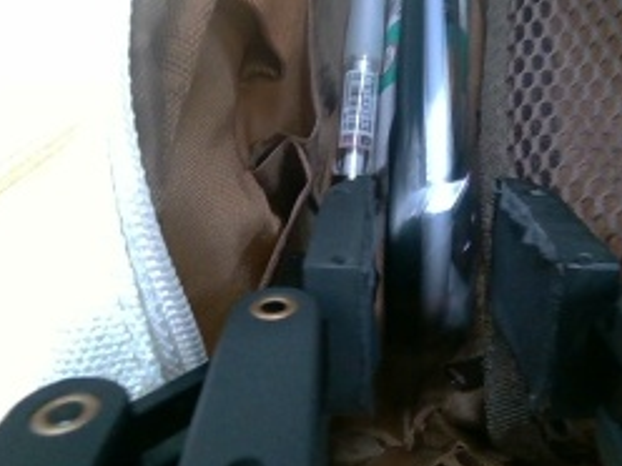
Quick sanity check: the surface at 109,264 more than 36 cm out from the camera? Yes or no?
no
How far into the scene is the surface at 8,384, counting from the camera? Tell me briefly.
I'd estimate 15.5 cm.
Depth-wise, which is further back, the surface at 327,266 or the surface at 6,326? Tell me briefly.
That would be the surface at 6,326.
